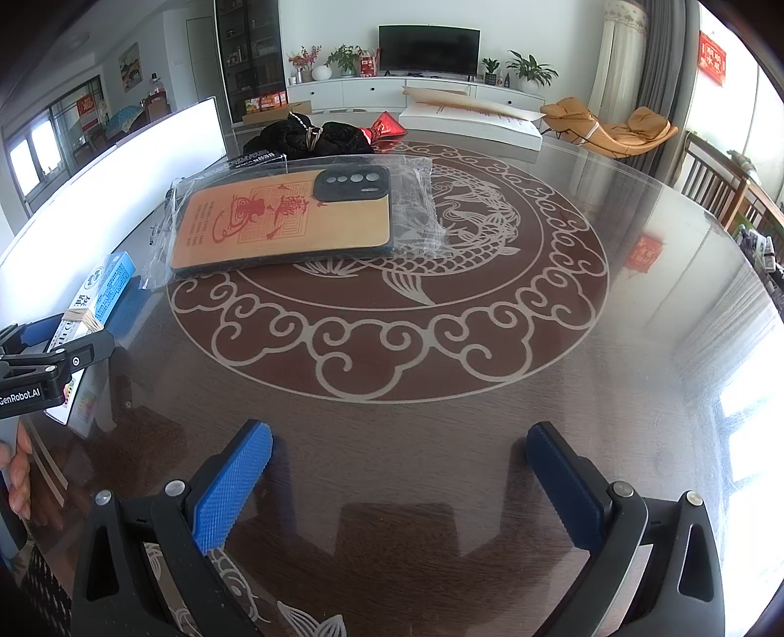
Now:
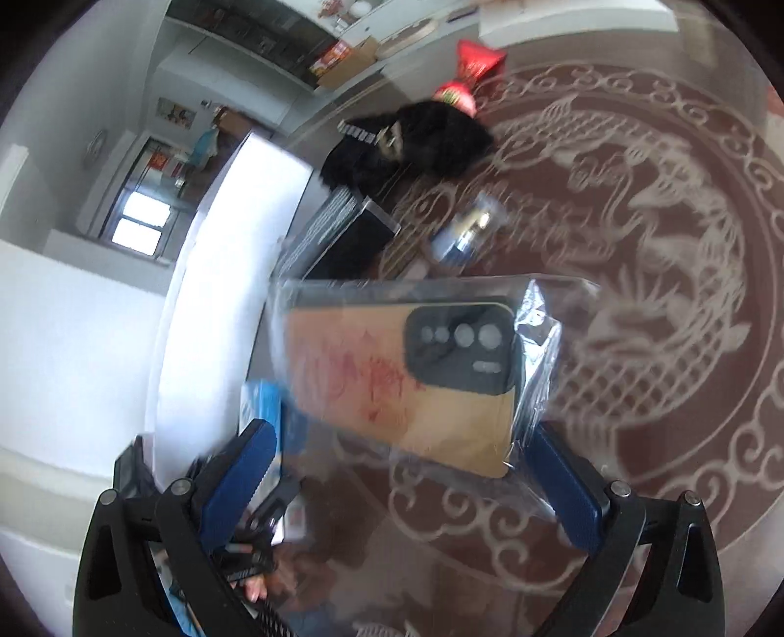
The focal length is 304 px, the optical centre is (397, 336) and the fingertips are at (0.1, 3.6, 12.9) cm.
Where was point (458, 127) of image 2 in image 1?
[359, 142]
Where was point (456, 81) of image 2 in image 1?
[369, 129]
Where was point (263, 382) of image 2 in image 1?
[125, 255]
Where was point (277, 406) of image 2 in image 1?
[127, 277]
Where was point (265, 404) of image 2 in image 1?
[117, 273]
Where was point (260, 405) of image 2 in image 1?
[112, 273]
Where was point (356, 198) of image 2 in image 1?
[274, 153]
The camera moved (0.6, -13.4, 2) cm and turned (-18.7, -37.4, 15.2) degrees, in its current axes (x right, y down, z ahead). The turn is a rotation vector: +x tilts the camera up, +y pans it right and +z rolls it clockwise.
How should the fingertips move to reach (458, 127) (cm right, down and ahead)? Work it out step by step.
Match in image 1: (359, 142)
Lens distortion: significant, but it mostly cancels in the depth
Corrected for the turn = (359, 142) rotated by (18.7, 37.4, -15.2) degrees = (501, -80)
Shift in y = -80 - 127 = -207 px
Pixels from centre = -80 - 336 = -416 px
Depth = (focal length × move down - pixels from centre × move ahead) / shift = (304 × (-13.4) - (-416) × 2) / (-207) = (-4073.6 - (-832)) / (-207) = -3241.6 / (-207) = 15.7 cm
Right of the camera ≈ 3.9 cm
Down from the camera ≈ -13.4 cm
From the fingertips = (right, down, depth) - fingertips = (3.9, -13.4, 15.7) - (0.1, 3.6, 12.9) = (3.8, -17.0, 2.8) cm
Between the fingers? no
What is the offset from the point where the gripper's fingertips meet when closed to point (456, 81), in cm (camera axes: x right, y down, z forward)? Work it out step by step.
Match in image 1: (369, 129)
Lens distortion: too large to triangulate
Depth by eye ≈ 17.8 cm
Right of the camera ≈ 4.9 cm
Down from the camera ≈ -20.9 cm
From the fingertips = (right, down, depth) - fingertips = (4.9, -20.9, 17.8) - (0.1, 3.6, 12.9) = (4.8, -24.5, 4.9) cm
Between the fingers? no
